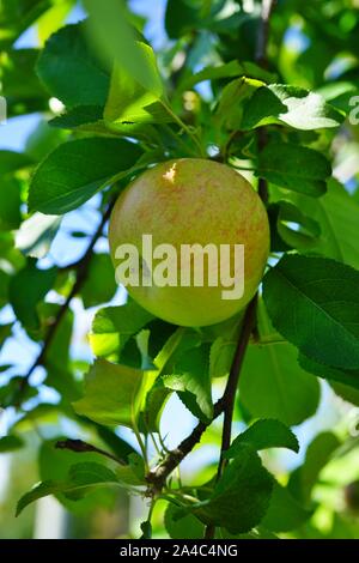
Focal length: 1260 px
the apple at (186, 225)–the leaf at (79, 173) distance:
7 centimetres.
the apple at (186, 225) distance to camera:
54 centimetres.
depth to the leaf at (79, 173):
59 centimetres.
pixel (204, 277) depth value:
55 centimetres.
